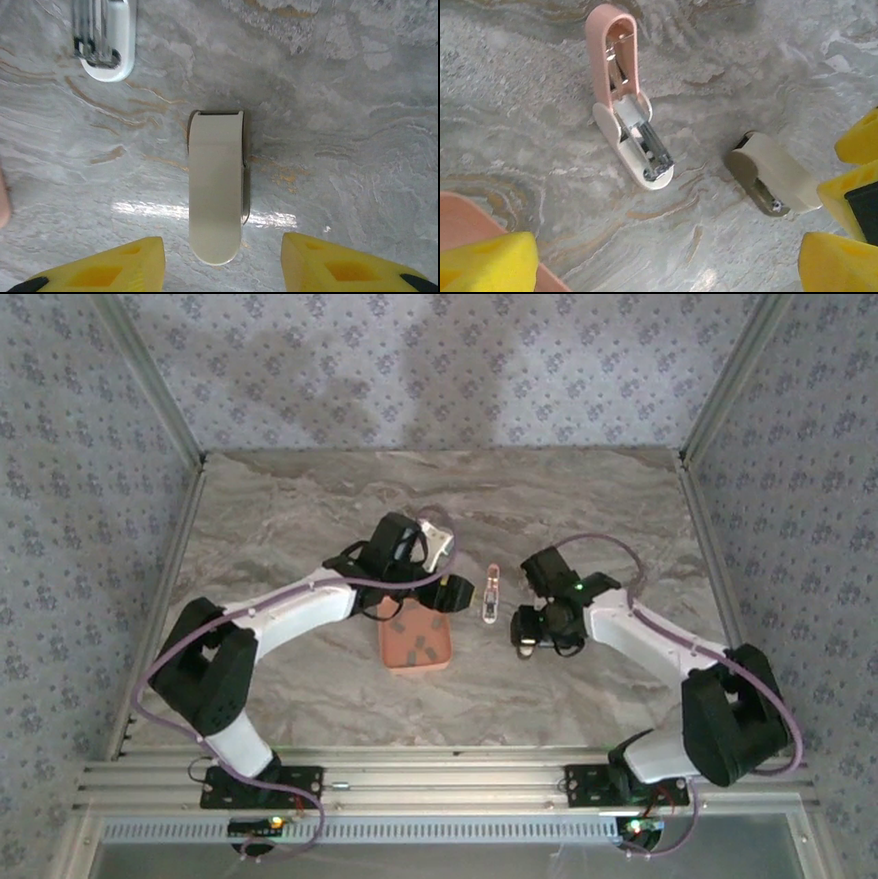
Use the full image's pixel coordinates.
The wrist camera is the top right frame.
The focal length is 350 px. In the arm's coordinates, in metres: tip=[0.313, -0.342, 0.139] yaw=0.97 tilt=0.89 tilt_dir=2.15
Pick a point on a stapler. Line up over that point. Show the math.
Stapler: at (628, 107)
Going straight down, the gripper lands at: (579, 250)
Gap right in the image: about 0.017 m
Gap up in the image: about 0.080 m
Image right, in the arm's axes = (cos(yaw), sin(yaw)) = (cos(0.97), sin(0.97)) = (0.565, 0.825)
Image up, in the arm's axes = (-sin(yaw), cos(yaw)) = (-0.825, 0.565)
Move = gap right * image right + gap up * image up = 0.017 * (0.565, 0.825) + 0.080 * (-0.825, 0.565) = (-0.056, 0.059) m
Goal = tip + move = (0.313, -0.342) + (-0.056, 0.059) = (0.257, -0.283) m
Distance to move = sqrt((-0.056)^2 + 0.059^2) = 0.081 m
Already lined up (within 0.02 m)? 0.081 >= 0.02, so no
